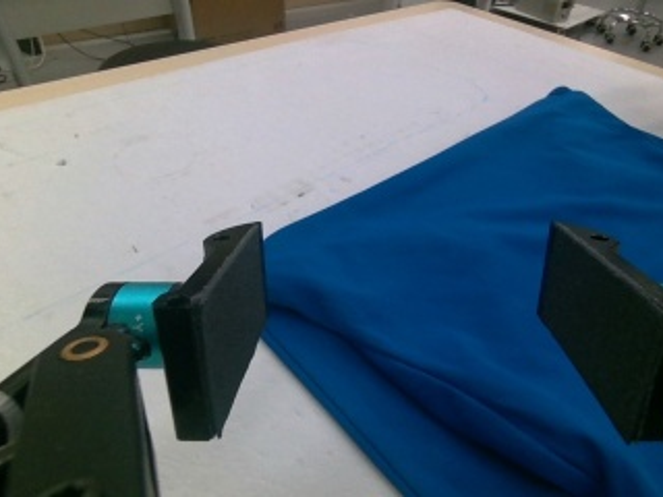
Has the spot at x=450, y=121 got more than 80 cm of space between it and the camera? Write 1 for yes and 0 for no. 0
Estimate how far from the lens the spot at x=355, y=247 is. 23.5 cm
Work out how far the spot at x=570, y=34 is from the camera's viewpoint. 243.8 cm
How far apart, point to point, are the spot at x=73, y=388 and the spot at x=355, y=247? 17.9 cm
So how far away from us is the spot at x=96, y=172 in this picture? 28.4 cm
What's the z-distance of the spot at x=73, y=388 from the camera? 6.4 cm
